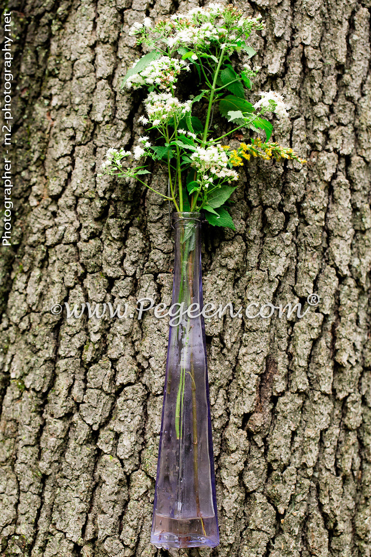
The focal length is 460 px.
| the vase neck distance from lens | 35.8 cm |
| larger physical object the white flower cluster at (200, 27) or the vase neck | the white flower cluster |
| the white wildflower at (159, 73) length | 4.9 cm |
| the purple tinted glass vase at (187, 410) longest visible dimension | 25.1 cm |
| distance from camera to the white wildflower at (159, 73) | 34.2 cm |
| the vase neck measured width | 2.0 cm |
